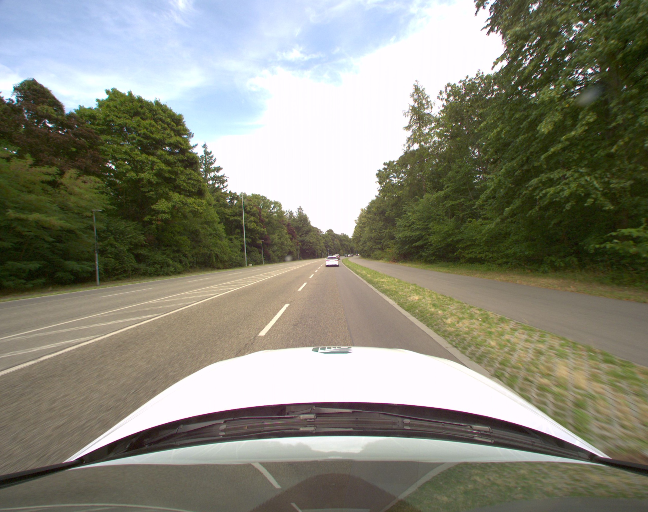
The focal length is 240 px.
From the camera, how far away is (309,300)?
8302mm

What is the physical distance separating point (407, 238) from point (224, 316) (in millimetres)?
23605

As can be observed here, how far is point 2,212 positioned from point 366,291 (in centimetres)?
2014

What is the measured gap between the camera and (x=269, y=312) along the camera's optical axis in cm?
662

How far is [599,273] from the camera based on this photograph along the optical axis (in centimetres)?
906

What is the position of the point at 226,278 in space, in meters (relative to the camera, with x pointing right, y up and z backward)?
(-7.56, -1.74, -18.03)

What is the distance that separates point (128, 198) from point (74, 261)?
7.76 m

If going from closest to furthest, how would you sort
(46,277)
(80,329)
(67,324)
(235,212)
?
1. (80,329)
2. (67,324)
3. (46,277)
4. (235,212)

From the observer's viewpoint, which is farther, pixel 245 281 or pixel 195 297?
pixel 245 281

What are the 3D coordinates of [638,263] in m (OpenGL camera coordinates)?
(10.58, -0.31, -8.29)

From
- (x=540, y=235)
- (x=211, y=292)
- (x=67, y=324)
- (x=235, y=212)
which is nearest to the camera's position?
(x=67, y=324)

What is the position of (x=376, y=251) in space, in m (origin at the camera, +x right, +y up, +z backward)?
(9.43, 0.64, -47.94)

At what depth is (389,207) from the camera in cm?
4266

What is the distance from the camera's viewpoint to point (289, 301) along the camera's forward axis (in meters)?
8.07

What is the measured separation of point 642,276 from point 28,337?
53.9 ft

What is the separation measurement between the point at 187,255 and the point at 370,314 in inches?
1170

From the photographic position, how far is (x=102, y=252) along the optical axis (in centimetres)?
1968

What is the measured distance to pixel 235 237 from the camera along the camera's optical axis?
157ft

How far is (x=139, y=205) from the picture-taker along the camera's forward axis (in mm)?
25870

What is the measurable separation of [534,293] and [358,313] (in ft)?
19.5

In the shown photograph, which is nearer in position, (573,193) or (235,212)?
(573,193)

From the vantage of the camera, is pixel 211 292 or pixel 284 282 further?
pixel 284 282

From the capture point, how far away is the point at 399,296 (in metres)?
8.43
